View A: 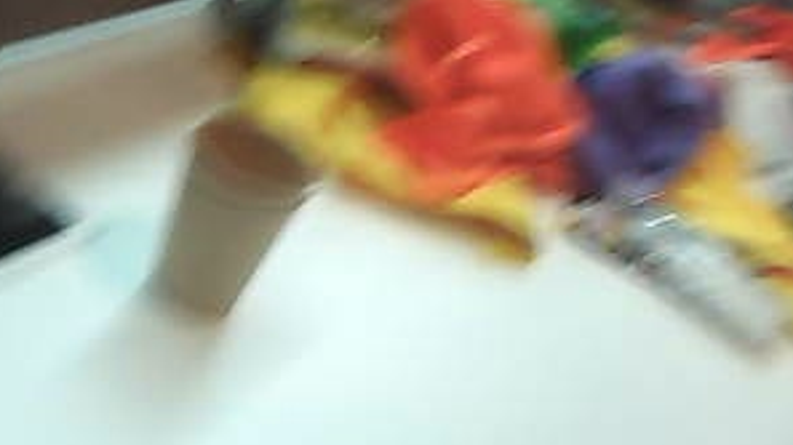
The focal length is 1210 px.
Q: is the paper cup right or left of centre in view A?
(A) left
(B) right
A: A
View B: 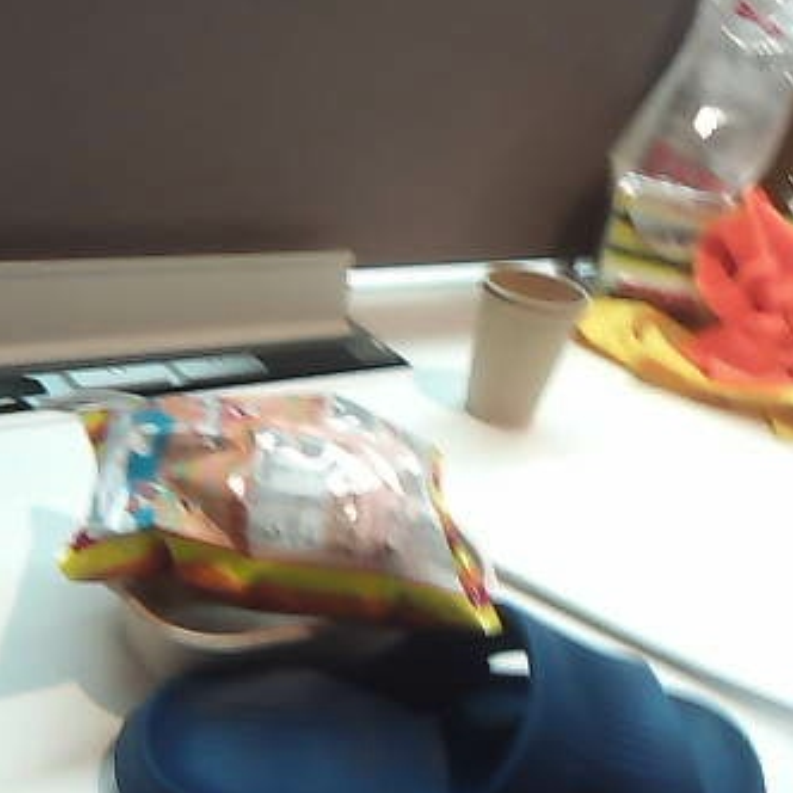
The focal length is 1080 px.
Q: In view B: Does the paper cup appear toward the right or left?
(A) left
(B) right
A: B
